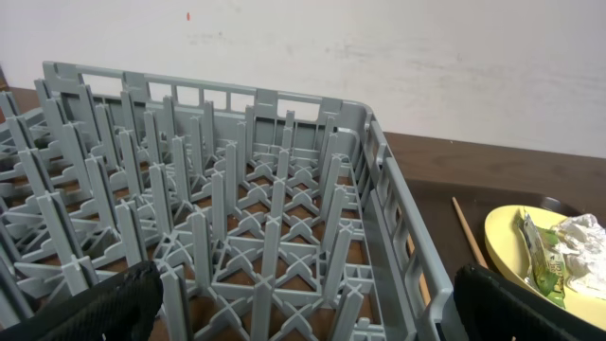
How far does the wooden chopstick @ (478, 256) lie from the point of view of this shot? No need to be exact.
34 cm

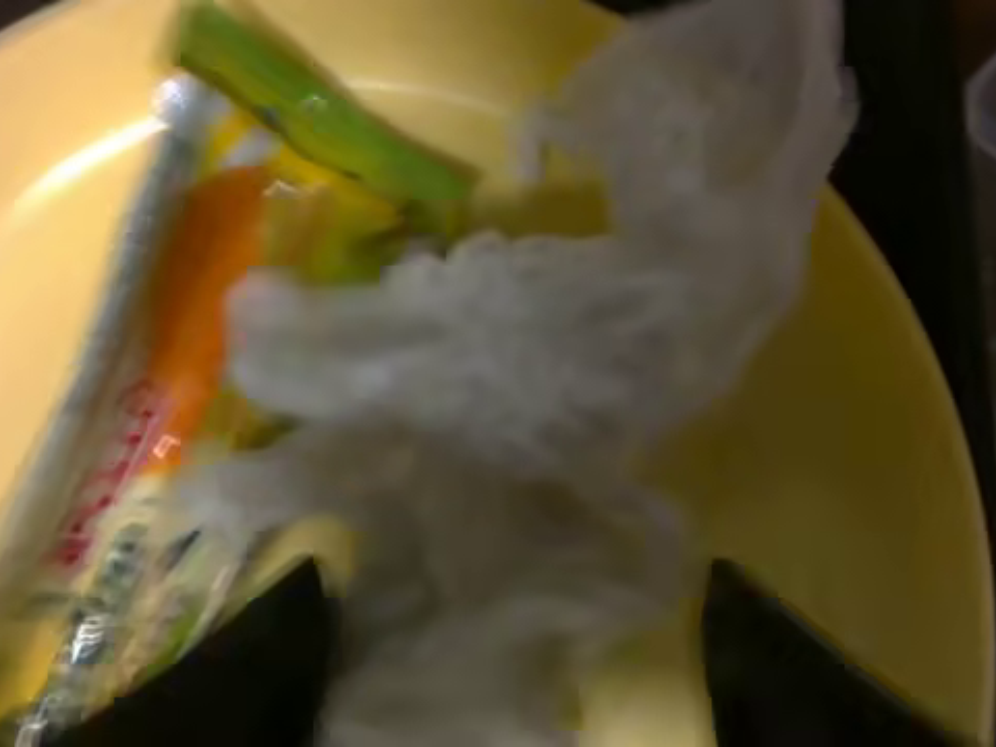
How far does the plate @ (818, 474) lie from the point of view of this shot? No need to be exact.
10 cm

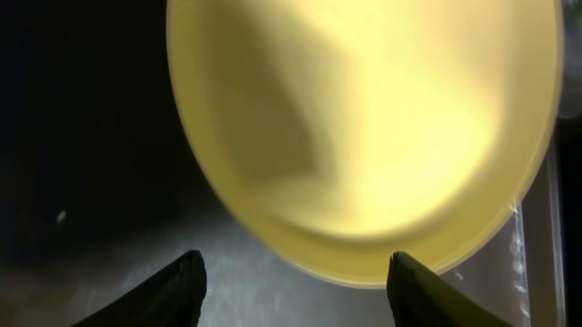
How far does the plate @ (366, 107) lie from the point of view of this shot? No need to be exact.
13 cm

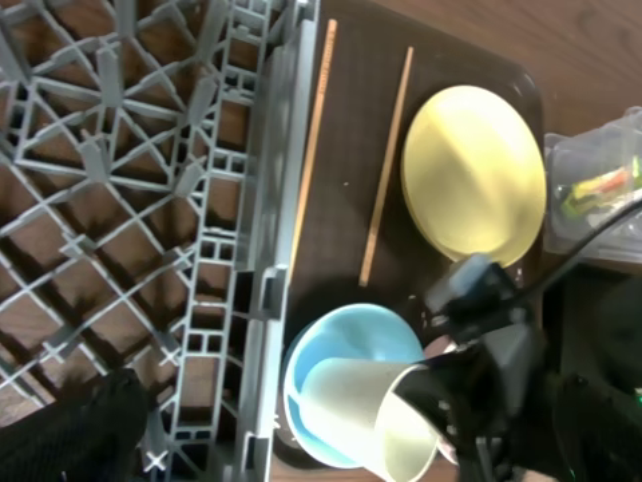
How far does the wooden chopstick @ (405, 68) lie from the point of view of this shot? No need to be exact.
42 cm

